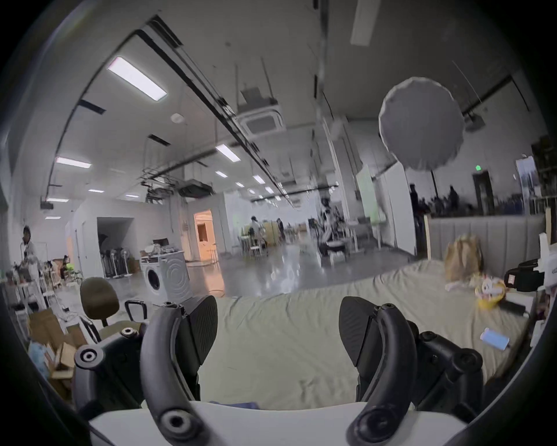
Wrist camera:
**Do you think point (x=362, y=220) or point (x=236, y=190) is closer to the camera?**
point (x=362, y=220)

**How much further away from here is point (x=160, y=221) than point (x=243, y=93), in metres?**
about 2.60 metres

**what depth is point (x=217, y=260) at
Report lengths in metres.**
about 6.73 metres

